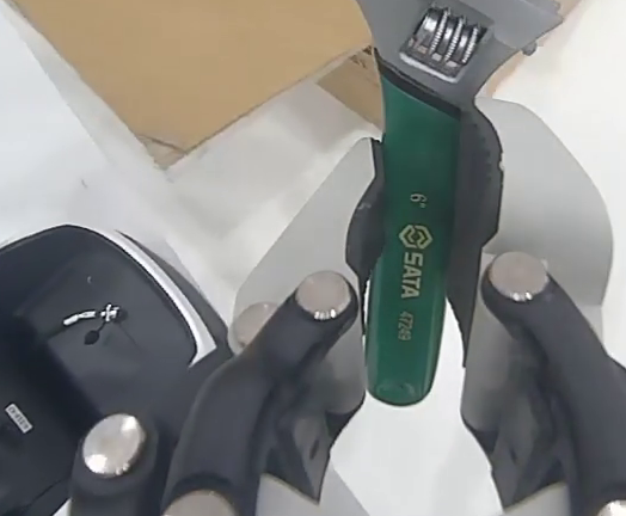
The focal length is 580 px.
### Say the depth of the spot at <108, 391>. Answer in inches. Leave out the unit.
31.5

### Checking: how far is the spot at <397, 186> from my camera right now? Answer in inches. Leave out the unit.
4.8

### The spot at <132, 342> is how far from the camera? Answer in inches. Leave out the unit.
31.8

